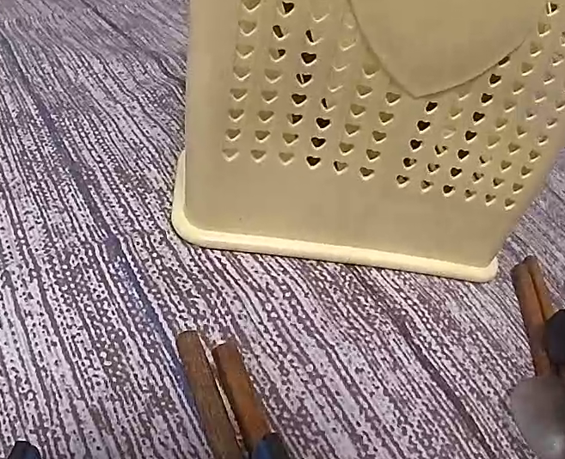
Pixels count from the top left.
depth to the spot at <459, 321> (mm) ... 184
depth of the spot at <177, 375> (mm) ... 141
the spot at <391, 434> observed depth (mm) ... 142
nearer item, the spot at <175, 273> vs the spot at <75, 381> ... spot at <75, 381>
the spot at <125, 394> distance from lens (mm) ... 132
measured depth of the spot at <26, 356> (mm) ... 134
